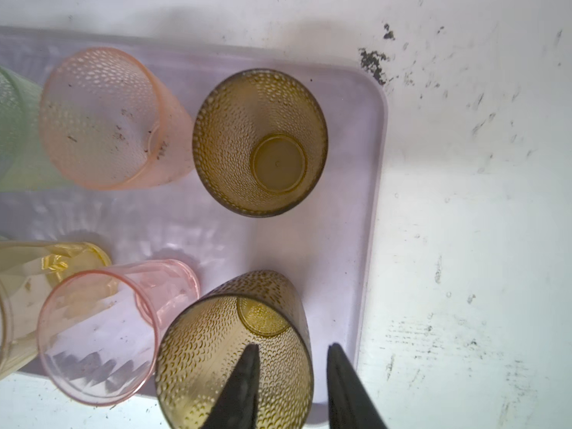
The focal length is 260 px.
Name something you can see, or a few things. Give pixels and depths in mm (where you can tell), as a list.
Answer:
- pink glass [98, 333]
- tray [344, 222]: 210 mm
- tabletop [484, 262]: 204 mm
- brown glass [205, 342]

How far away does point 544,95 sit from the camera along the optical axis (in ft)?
0.636

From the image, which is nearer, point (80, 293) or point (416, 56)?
point (80, 293)

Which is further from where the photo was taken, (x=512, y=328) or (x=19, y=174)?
(x=512, y=328)

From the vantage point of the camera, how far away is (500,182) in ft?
0.656

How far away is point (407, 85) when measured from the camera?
20.4 cm

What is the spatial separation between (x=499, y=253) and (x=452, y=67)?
0.145m

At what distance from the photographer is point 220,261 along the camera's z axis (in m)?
0.223

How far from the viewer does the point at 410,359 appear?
0.213 metres

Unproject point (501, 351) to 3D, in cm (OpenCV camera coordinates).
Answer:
(17.5, 10.4, 20.6)

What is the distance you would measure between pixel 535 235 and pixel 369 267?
0.132m

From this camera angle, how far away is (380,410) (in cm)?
21.8

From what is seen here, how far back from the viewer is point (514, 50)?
0.195m

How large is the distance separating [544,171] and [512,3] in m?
0.126

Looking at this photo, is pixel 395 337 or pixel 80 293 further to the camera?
pixel 395 337

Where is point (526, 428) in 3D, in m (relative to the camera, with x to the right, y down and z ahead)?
(0.196, 0.163, 0.207)

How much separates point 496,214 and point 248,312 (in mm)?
215

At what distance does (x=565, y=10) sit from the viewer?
19.0 centimetres
